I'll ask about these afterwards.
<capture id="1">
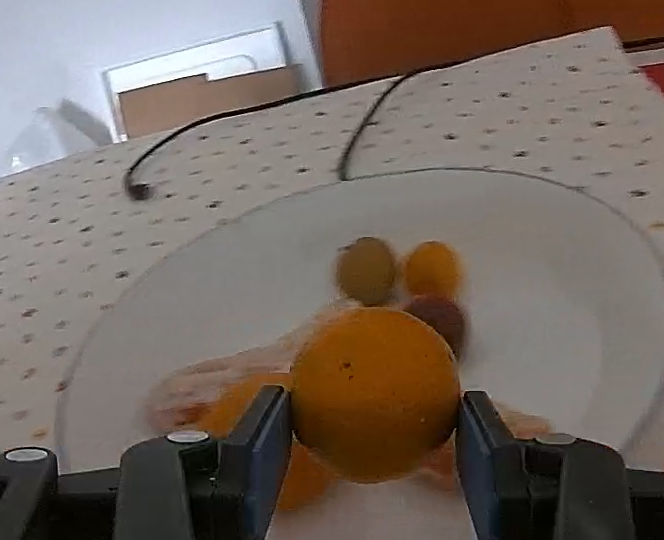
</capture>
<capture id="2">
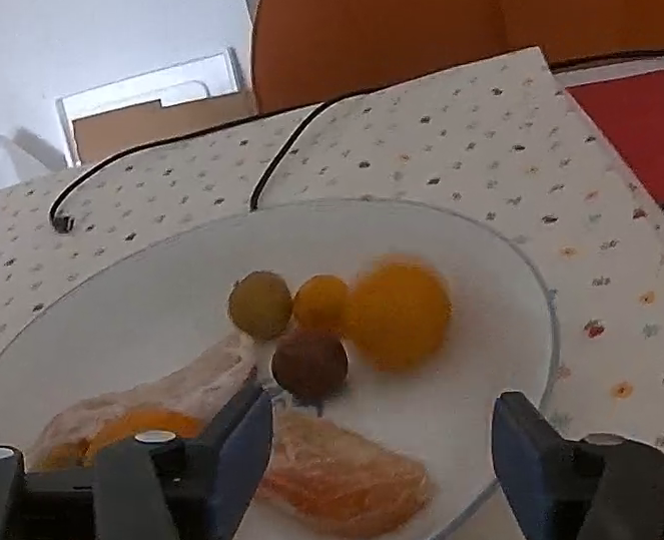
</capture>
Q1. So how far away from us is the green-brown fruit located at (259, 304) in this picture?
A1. approx. 28.9 centimeters

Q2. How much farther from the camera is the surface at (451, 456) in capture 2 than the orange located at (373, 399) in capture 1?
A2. 8.5 centimeters

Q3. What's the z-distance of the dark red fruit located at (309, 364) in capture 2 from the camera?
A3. approx. 25.0 centimeters

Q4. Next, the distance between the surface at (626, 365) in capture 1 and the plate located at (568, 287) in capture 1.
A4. approx. 5.5 centimeters

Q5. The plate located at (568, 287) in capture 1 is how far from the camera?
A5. approx. 25.8 centimeters

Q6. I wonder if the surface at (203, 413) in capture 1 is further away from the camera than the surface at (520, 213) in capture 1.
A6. no

